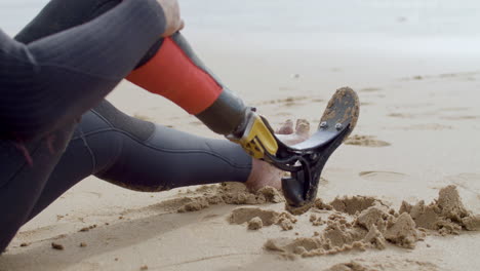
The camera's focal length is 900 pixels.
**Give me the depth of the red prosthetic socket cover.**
Depth: 4.7 ft.

